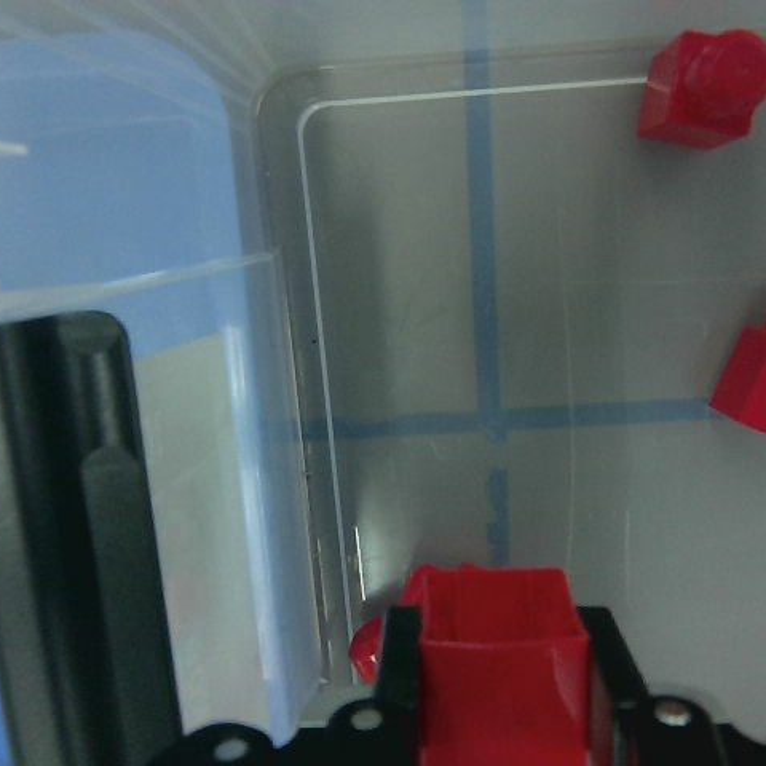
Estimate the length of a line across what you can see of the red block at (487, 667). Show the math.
Actual span ≈ 3.0 cm
Edges: (422, 667), (589, 667)
Apparent span = 589 - 422 = 167 px
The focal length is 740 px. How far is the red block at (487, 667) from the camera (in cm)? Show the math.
Distance = focal length · actual span / apparent span = 740 · 3.0 / 167 = 13.3 cm
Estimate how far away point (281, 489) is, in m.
0.307
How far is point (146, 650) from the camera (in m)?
0.160
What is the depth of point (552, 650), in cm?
13.0
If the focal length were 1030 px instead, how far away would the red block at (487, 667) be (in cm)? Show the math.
Distance = focal length · actual span / apparent span = 1030 · 3.0 / 167 = 18.5 cm
